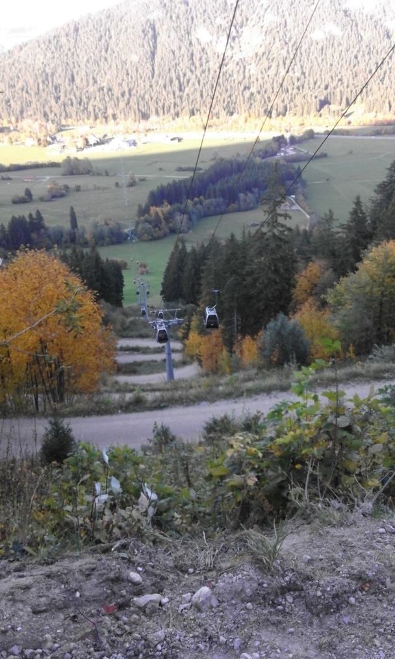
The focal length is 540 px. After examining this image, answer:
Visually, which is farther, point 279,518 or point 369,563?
point 279,518

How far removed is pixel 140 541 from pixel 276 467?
1066 millimetres

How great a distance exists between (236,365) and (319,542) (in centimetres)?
2232

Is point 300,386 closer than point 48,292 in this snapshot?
Yes

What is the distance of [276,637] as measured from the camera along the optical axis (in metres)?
2.38

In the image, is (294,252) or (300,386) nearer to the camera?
(300,386)

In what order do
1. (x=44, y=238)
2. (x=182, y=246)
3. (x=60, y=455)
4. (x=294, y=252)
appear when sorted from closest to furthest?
(x=60, y=455), (x=294, y=252), (x=182, y=246), (x=44, y=238)

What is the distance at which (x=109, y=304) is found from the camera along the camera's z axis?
56781 mm

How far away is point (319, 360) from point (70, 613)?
7.29 feet

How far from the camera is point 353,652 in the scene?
2.27 m

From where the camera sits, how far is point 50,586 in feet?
9.05

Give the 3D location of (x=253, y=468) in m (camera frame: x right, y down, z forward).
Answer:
(0.39, 0.97, 3.79)

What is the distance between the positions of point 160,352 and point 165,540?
43909 mm

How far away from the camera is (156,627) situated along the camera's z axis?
2.46 meters

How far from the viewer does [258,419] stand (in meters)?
8.72

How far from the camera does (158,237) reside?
79.8 meters

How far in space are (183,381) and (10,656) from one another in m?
16.2

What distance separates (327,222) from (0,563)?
4206 centimetres

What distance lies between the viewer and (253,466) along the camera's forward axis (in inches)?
148

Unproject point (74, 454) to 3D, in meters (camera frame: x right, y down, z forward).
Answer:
(-1.14, 1.15, 5.00)

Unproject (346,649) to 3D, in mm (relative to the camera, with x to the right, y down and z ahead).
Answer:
(631, 1353, 2289)

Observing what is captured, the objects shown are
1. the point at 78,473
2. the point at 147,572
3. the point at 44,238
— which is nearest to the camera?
the point at 147,572

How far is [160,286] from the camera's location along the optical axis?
65625mm
